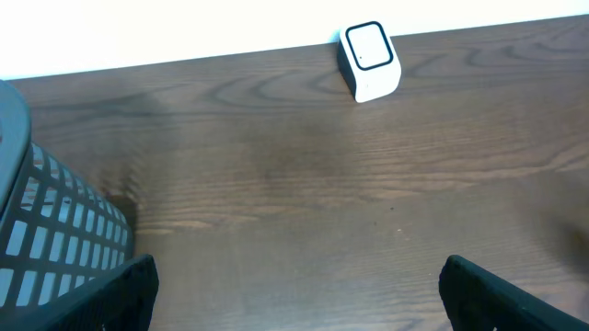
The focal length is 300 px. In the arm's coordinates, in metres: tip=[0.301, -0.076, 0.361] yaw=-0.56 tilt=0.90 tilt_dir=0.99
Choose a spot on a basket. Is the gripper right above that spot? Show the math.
Basket: at (46, 229)
Going straight down, the gripper lands at: (289, 298)
Offset right in the image ≈ -0.216 m
Offset up in the image ≈ 0.049 m
Image right, in the arm's axes = (cos(yaw), sin(yaw)) = (cos(-0.56), sin(-0.56)) = (0.847, -0.531)
Image up, in the arm's axes = (-sin(yaw), cos(yaw)) = (0.531, 0.847)
Move = offset right × image right + offset up × image up = -0.216 × (0.847, -0.531) + 0.049 × (0.531, 0.847) = (-0.157, 0.156) m
Target = tip + move = (0.301, -0.076) + (-0.157, 0.156) = (0.144, 0.080) m
Distance to move = √((-0.157)² + 0.156²) = 0.221 m
Lined up (within 0.02 m)? 0.221 ≥ 0.02, so no
